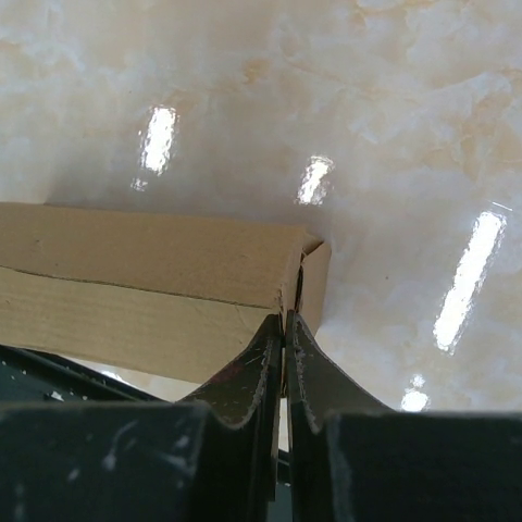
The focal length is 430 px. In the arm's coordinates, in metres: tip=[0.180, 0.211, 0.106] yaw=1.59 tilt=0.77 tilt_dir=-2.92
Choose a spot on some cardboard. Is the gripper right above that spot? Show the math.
Cardboard: at (161, 294)
Spot straight below the gripper: (313, 287)
Offset right in the image ≈ -0.046 m
Offset up in the image ≈ 0.009 m
Image right, in the arm's axes = (cos(yaw), sin(yaw)) = (cos(1.59), sin(1.59)) = (-0.019, 1.000)
Image up, in the arm's axes = (-sin(yaw), cos(yaw)) = (-1.000, -0.019)
Move = offset right · image right + offset up · image up = -0.046 · (-0.019, 1.000) + 0.009 · (-1.000, -0.019) = (-0.008, -0.046) m
Goal = tip + move = (0.180, 0.211) + (-0.008, -0.046) = (0.172, 0.165) m
Distance to move = √((-0.008)² + (-0.046)²) = 0.047 m
Lined up (within 0.02 m)? 0.047 ≥ 0.02, so no
